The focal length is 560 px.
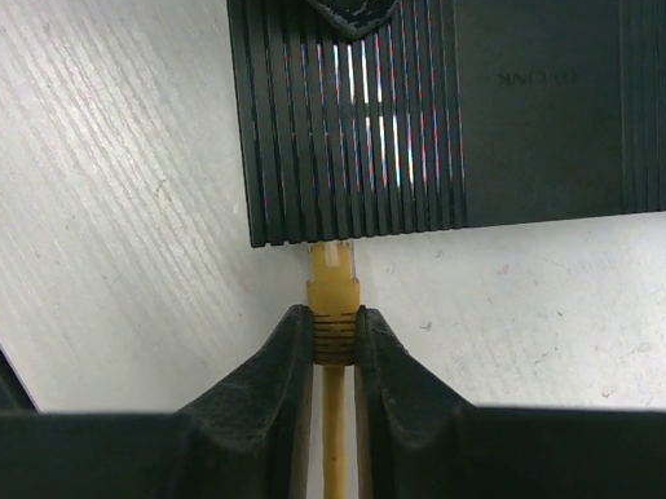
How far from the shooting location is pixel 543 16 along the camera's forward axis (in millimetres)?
126

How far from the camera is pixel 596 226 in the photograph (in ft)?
0.52

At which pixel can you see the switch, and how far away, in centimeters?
[526,84], 12.8 centimeters

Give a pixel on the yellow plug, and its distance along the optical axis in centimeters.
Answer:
(333, 288), 13.9 centimeters

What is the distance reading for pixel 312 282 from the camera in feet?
0.46

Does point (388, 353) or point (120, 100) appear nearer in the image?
point (388, 353)

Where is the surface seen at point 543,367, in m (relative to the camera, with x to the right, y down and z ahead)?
(0.062, 0.035, 0.164)

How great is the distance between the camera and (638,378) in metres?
0.17

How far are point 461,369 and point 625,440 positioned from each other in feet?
0.44

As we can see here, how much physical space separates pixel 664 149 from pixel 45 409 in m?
0.17

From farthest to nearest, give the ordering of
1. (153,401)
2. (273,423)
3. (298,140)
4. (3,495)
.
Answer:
(153,401) > (298,140) > (273,423) > (3,495)

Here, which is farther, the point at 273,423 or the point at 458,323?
the point at 458,323

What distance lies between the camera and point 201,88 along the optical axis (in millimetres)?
147

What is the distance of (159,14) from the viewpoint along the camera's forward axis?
145 millimetres

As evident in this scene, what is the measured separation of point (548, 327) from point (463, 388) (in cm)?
3.1

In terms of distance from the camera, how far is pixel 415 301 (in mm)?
159

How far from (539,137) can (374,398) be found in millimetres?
77

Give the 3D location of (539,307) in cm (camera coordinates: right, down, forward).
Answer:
(6.0, 1.7, 16.1)

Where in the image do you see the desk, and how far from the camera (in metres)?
(60, 175), 0.148 metres

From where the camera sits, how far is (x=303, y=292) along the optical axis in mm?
156
